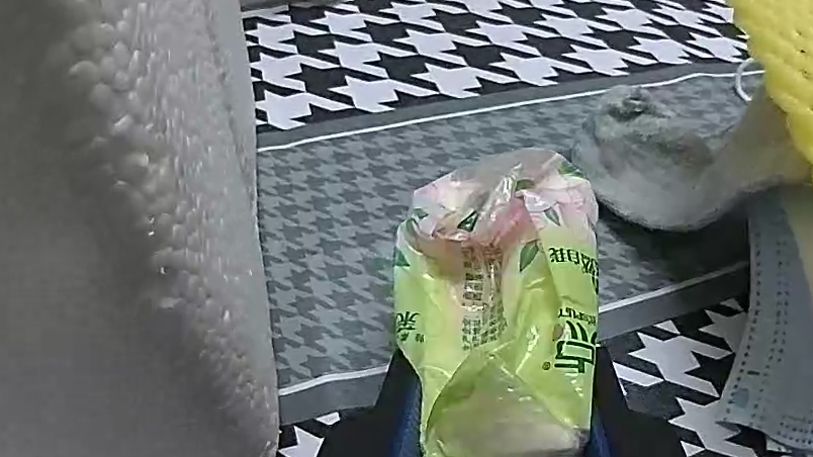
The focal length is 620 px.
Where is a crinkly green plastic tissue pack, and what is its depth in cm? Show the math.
Pixel: (494, 362)
Edge pixels: (401, 352), (593, 352)
Apparent size = 593 - 401 = 192 px
Physical size ≈ 3.6 cm
Depth = focal length × physical size / apparent size = 620 × 3.6 / 192 = 11.6 cm
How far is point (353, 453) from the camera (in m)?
0.089
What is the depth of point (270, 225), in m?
0.199
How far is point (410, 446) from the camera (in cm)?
9.8
